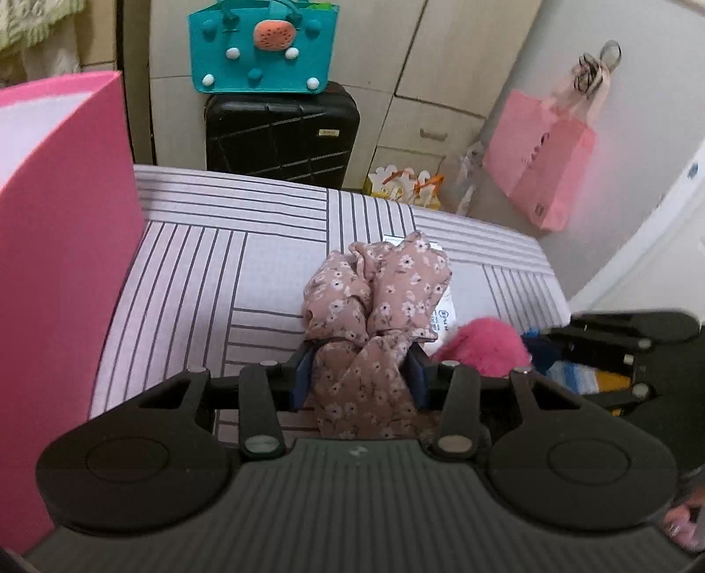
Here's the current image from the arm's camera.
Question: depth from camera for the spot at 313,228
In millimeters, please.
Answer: about 228 mm

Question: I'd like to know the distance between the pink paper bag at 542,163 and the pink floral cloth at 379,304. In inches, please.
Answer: about 28.1 in

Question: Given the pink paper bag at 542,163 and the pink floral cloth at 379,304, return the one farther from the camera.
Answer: the pink paper bag

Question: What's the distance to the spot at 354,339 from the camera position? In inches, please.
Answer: about 5.4 in

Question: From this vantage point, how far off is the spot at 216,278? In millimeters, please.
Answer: about 183 mm

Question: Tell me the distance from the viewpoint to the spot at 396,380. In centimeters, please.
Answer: about 11.9 cm

